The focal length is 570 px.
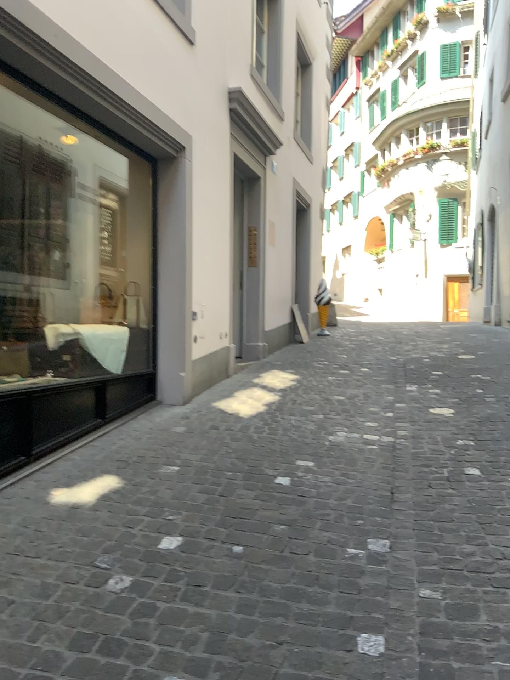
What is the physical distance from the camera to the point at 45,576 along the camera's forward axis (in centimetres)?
218

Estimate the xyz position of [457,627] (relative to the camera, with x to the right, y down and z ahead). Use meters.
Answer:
(0.67, 0.96, 1.89)

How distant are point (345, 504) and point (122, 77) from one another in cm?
295

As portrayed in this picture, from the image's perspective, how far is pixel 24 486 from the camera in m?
3.02

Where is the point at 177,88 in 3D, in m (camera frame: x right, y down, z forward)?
(-0.64, -2.05, 4.63)

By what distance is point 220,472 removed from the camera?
127 inches

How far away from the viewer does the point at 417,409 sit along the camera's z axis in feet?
14.7

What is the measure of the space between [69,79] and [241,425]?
250 centimetres

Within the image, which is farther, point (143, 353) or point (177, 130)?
point (143, 353)

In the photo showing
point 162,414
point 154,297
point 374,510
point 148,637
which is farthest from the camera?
point 154,297

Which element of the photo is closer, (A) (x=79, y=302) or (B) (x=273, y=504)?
(B) (x=273, y=504)

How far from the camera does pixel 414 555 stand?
2.35m

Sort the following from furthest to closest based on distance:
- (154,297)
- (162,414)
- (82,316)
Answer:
(154,297) > (82,316) > (162,414)

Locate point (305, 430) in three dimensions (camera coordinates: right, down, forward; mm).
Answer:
(350, 654, 4016)

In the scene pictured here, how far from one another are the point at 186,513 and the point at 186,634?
888 millimetres

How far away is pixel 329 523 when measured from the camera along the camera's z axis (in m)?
2.63

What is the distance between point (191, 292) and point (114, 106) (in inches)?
64.8

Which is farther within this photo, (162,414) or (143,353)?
(143,353)

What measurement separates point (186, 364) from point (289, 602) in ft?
9.74

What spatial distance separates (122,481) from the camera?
3.10 meters

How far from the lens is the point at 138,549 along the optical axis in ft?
7.82

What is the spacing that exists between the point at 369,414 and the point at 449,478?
132cm

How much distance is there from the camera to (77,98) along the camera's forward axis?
3.57 meters
